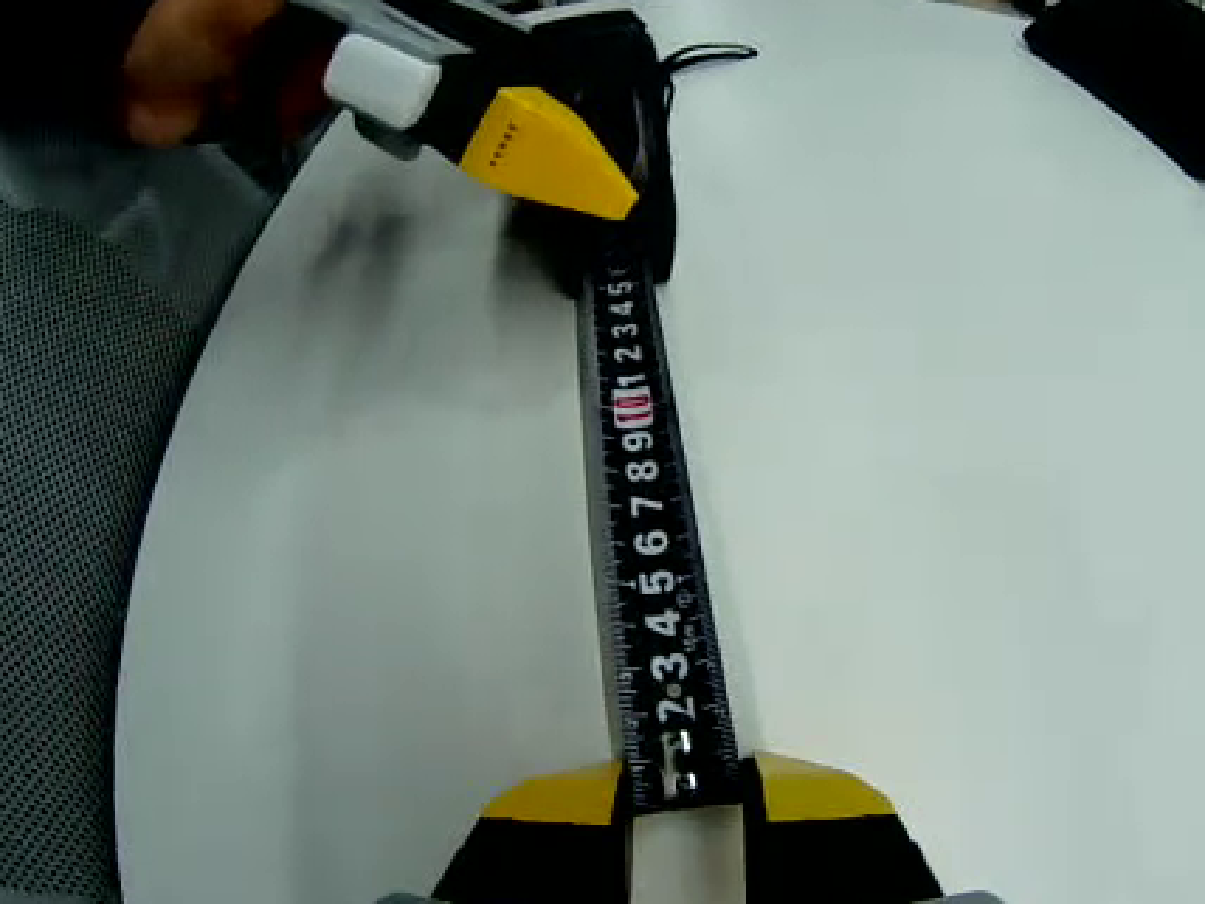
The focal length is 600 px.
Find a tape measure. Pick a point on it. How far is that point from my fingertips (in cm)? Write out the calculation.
Where the fingertips would meet: pixel (688, 753), depth ≈ 12.5 cm
Tape measure: pixel (663, 663), depth ≈ 12.2 cm
Ahead = object depth − fingertip depth = 12.2 − 12.5 = -0.3 cm
Right of the fingertips ≈ -0.6 cm
Down from the fingertips ≈ -2.3 cm
Total distance = √(ahead² + right² + down²) = √((-0.3)² + (-0.6)² + (-2.3)²) = 2.4 cm
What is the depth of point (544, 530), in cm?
15.7
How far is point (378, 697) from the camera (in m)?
0.14
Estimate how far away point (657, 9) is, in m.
0.38
